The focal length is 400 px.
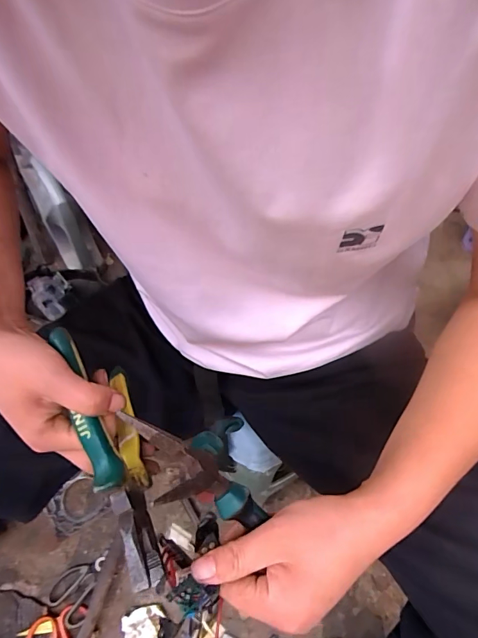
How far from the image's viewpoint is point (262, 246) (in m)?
0.271

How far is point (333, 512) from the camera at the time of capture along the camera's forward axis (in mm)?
244

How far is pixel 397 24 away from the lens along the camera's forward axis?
15.6 centimetres

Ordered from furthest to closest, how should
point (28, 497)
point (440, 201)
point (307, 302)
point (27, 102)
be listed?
point (28, 497), point (307, 302), point (27, 102), point (440, 201)

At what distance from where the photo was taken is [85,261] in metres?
1.025

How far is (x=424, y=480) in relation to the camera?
249mm

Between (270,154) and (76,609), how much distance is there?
79.4cm

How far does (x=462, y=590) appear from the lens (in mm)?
304

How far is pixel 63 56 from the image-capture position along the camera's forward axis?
0.692ft

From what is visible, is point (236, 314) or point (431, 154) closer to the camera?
point (431, 154)

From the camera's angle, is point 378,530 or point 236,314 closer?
point 378,530

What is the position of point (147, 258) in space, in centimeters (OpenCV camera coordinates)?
(-6.9, -4.3, 30.7)

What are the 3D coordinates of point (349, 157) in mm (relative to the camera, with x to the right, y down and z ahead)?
(52, -75, 194)

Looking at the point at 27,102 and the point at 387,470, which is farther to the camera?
the point at 387,470

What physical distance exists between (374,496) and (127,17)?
0.278 meters

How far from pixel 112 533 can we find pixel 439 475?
27.16 inches

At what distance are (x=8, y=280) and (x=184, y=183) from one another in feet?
0.559

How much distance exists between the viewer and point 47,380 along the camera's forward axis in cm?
26.1

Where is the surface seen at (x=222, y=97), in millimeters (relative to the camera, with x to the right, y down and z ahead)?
(-7, -94, 180)

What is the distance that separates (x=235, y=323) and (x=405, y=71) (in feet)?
0.728

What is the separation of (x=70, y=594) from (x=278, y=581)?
25.09 inches

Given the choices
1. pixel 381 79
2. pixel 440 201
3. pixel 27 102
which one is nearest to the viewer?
pixel 381 79

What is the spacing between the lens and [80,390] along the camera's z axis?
0.265 meters
